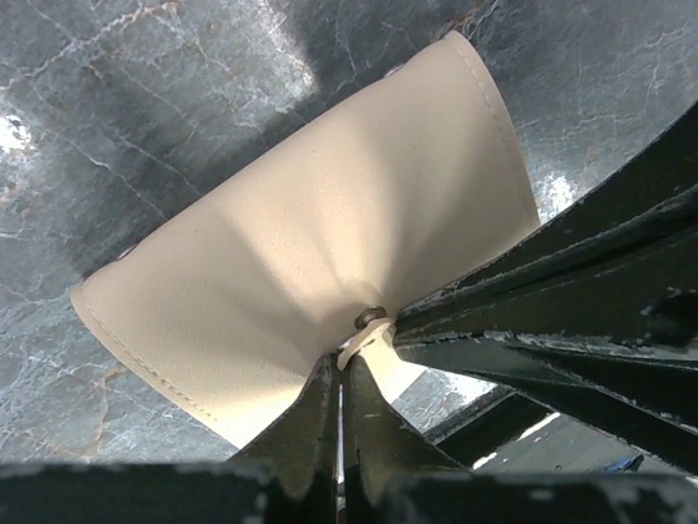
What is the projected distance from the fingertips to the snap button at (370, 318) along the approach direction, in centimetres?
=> Around 0.7 centimetres
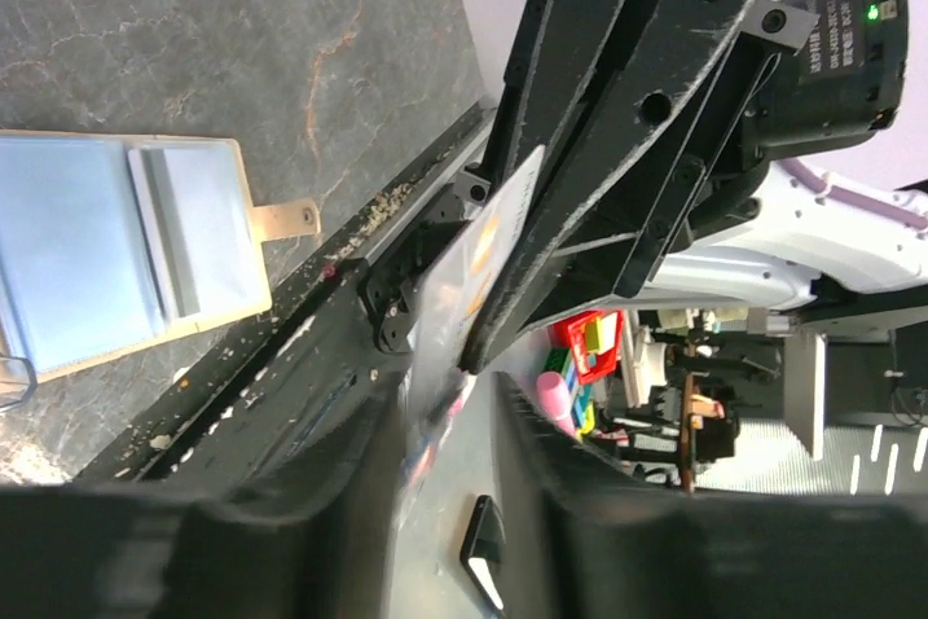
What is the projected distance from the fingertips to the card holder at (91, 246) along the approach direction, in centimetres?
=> Around 10.5 centimetres
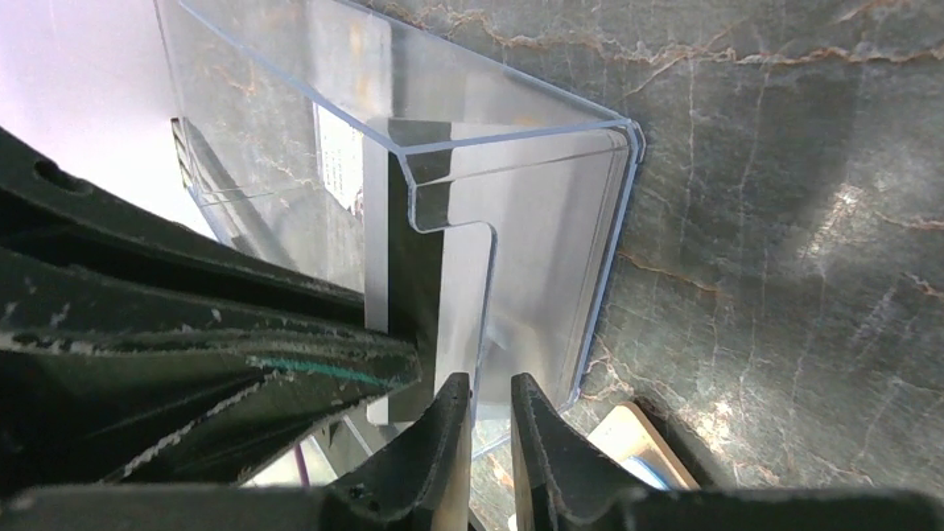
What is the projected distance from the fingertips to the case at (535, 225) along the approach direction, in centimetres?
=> Around 1.9 centimetres
